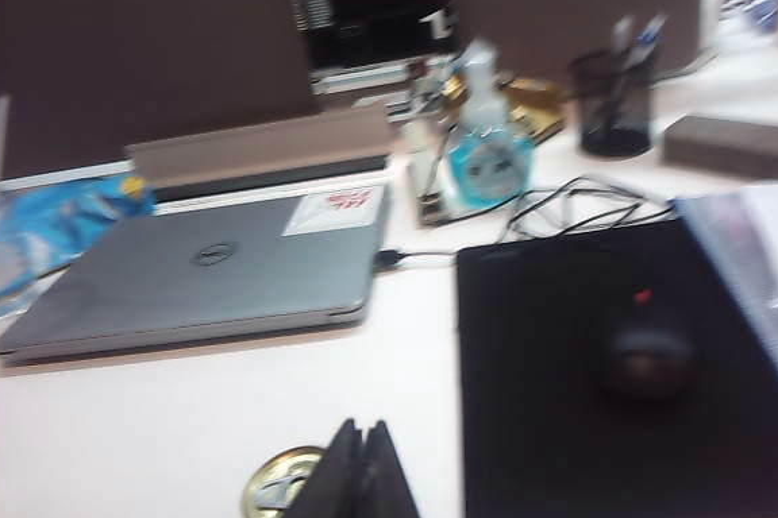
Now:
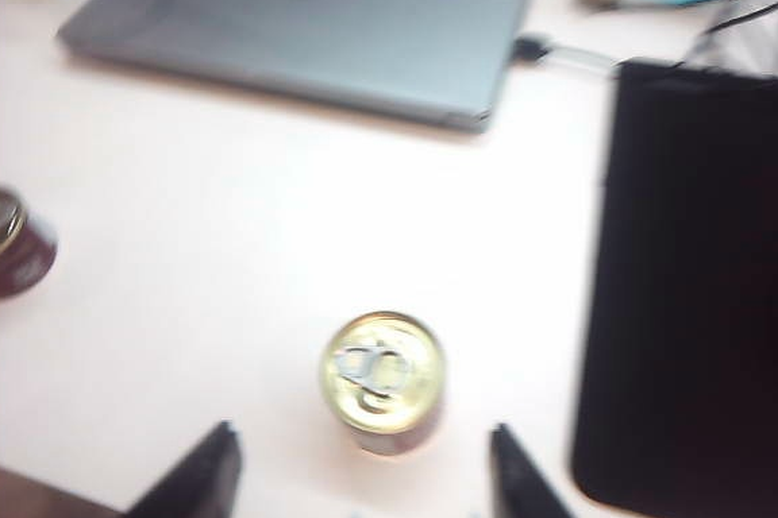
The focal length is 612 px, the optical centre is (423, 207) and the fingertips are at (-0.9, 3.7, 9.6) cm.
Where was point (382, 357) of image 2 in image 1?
[293, 484]
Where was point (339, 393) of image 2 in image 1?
out of view
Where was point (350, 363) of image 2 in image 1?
[267, 496]
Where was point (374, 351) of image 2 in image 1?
[285, 481]
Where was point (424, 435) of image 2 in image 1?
out of view
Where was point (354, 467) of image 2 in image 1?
out of view
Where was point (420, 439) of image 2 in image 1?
out of view
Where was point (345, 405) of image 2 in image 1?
out of view
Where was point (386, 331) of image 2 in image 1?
[293, 463]
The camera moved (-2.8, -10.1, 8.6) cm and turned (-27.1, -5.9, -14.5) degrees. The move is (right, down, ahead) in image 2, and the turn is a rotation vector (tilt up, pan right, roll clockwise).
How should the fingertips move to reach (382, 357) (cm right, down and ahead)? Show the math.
Same point in image 1: (293, 484)
Lens distortion: small
Without the rotation = (293, 484) rotated by (27.1, 5.9, 14.5) degrees = (342, 149)
Shift in y = 149 - 357 = -208 px
Pixels from centre = 149 - 207 = -58 px
Depth = (focal length · move down - pixels from centre · move ahead) / shift = (612 · (-10.1) - (-58) · 8.6) / (-208) = (-6181.2 - (-498.8)) / (-208) = -5682.4 / (-208) = 27.3 cm
Right of the camera = (x - centre x) · depth / focal length = (382 - 423) · 27.3 / 612 = -1.8 cm
Down from the camera = (y - centre y) · depth / focal length = (357 - 207) · 27.3 / 612 = 6.7 cm
Offset = (right, down, depth) - fingertips = (-1.8, 6.7, 27.3) - (-0.9, 3.7, 9.6) = (-0.9, 3.0, 17.7) cm
Between the fingers? no
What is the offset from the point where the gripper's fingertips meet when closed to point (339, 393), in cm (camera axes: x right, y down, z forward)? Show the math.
Same point in image 1: out of view, so can't triangulate
Depth ≈ 25.8 cm
Right of the camera = (x - centre x) · depth / focal length = (339 - 423) · 25.8 / 612 = -3.5 cm
Down from the camera = (y - centre y) · depth / focal length = (393 - 207) · 25.8 / 612 = 7.8 cm
Offset = (right, down, depth) - fingertips = (-3.5, 7.8, 25.8) - (-0.9, 3.7, 9.6) = (-2.6, 4.1, 16.2) cm
Between the fingers? no
